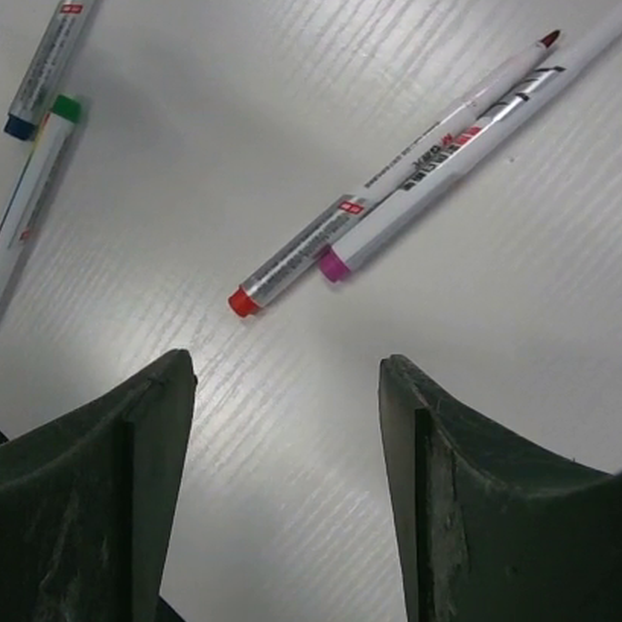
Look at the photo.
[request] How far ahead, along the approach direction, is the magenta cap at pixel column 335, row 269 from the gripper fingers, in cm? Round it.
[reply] roughly 5 centimetres
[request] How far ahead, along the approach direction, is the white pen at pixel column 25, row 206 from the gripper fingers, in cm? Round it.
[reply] roughly 8 centimetres
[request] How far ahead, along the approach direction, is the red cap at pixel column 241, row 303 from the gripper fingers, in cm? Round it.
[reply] roughly 4 centimetres
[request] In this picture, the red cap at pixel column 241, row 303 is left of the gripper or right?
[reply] left
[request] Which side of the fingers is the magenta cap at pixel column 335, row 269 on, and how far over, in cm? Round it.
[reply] 1 centimetre to the right
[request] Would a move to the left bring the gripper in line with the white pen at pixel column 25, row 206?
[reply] yes
